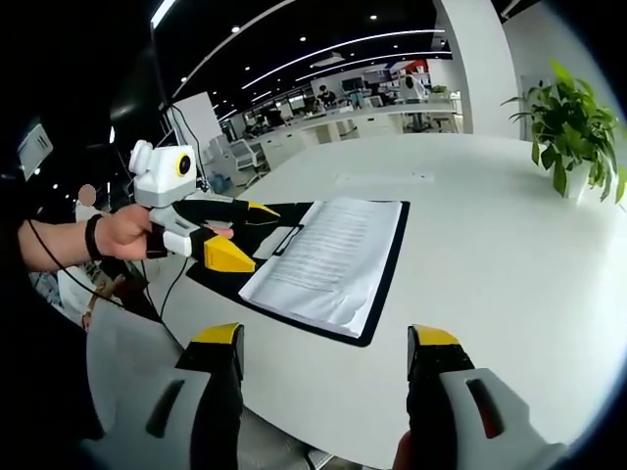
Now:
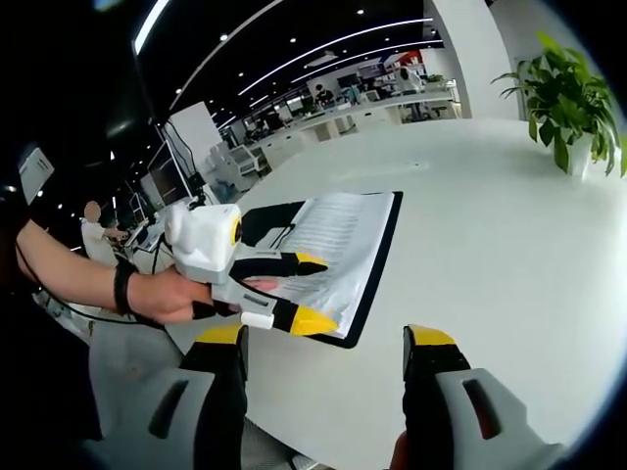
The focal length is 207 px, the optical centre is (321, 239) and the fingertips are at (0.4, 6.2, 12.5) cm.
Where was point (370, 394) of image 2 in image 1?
[382, 389]
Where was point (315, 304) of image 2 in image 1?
[330, 304]
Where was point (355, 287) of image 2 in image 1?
[368, 290]
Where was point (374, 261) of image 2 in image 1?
[385, 266]
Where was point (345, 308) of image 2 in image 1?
[358, 310]
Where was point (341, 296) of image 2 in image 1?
[354, 298]
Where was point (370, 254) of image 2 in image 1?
[381, 258]
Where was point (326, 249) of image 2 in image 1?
[337, 250]
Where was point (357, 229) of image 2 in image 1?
[367, 234]
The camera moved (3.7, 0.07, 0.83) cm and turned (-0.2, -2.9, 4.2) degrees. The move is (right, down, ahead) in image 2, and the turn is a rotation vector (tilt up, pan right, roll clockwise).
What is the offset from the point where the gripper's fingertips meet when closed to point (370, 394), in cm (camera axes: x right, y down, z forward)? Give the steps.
In image 1: (382, 389)
Lens distortion: too large to triangulate
Depth: about 15.1 cm
Right of the camera: about 4.6 cm
Down from the camera: about 14.6 cm
From the fingertips = (right, down, depth) - fingertips = (4.6, 14.6, 15.1) - (0.4, 6.2, 12.5) = (4.2, 8.4, 2.6) cm
Between the fingers? no
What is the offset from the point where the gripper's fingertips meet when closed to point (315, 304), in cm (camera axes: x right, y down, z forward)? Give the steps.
In image 1: (330, 304)
Lens distortion: small
With the camera's turn undone = (330, 304) rotated by (0.2, 2.9, -4.2) degrees = (345, 302)
Parallax in x = 345 - 315 = 30 px
Pixels from centre = 345 - 321 = 24 px
Depth = (focal length * move right - pixels from centre * move ahead) / parallax = (207 * 3.7 - 24 * 0.83) / 30 = (765.9 - 19.92) / 30 = 745.98 / 30 = 24.9 cm
Right of the camera: about -0.7 cm
Down from the camera: about 8.1 cm
From the fingertips = (right, down, depth) - fingertips = (-0.7, 8.1, 24.9) - (0.4, 6.2, 12.5) = (-1.1, 1.9, 12.4) cm
Between the fingers? no
